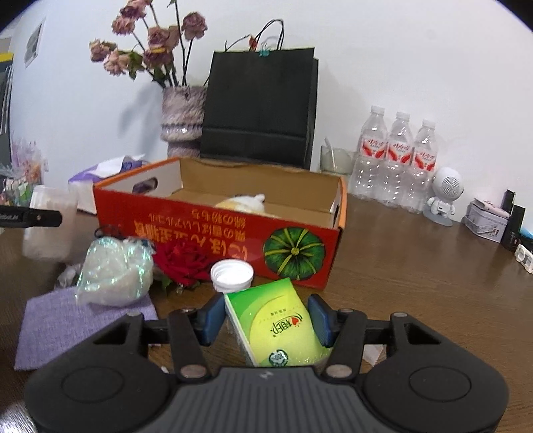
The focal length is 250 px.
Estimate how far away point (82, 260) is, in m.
0.250
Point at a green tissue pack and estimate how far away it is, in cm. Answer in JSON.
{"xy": [280, 326], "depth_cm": 12.0}
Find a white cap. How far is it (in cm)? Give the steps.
Pixel: (232, 275)
Opposite edges: (210, 278), (254, 272)
Span in the image = sqrt((254 - 210)^2 + (278 - 272)^2) = 44 px
Real span ≈ 4.2 cm
Distance from the camera = focal length * real span / span in the image = 250 * 4.2 / 44 = 23.9 cm
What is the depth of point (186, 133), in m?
0.563
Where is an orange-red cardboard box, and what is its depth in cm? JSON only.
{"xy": [200, 226], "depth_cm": 25.1}
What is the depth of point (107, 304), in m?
0.167
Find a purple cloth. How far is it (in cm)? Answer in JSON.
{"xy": [67, 323], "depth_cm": 15.0}
